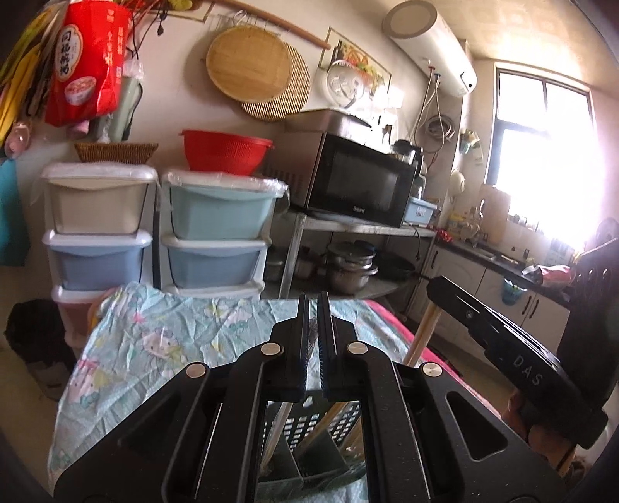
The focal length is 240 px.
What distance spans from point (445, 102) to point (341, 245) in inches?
61.41

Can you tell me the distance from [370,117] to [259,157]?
0.934 m

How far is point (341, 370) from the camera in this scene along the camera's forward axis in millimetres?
68

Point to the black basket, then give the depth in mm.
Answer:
(310, 422), 214 mm

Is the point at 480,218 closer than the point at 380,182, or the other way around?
the point at 380,182

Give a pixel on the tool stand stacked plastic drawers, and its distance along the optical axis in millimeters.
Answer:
(217,228), 599 millimeters

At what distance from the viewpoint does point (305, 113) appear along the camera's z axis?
78.1cm

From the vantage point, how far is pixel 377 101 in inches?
48.37

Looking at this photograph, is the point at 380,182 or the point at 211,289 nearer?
the point at 211,289

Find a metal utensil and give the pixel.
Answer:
(312, 345)

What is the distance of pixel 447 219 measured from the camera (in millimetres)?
1753

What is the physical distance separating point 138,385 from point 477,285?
5.475 feet

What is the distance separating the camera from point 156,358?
32.8 centimetres

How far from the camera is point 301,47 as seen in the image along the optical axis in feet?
2.690

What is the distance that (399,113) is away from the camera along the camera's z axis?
139.3 cm

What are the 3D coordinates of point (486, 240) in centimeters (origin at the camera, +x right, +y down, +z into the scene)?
(147.1, -4.9, 157.2)

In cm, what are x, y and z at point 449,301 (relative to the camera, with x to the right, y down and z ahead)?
(9.1, 3.6, 13.3)

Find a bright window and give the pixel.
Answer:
(542, 155)

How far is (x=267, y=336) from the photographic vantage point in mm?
483

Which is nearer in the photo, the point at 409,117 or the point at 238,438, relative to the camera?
the point at 238,438

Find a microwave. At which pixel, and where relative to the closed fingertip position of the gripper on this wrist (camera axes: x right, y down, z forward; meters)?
[360, 182], offset (0.174, -0.251, 0.641)

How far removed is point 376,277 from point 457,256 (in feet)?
1.931

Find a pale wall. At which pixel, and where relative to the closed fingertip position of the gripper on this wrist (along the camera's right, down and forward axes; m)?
[182,105], offset (-0.456, -0.546, 0.532)
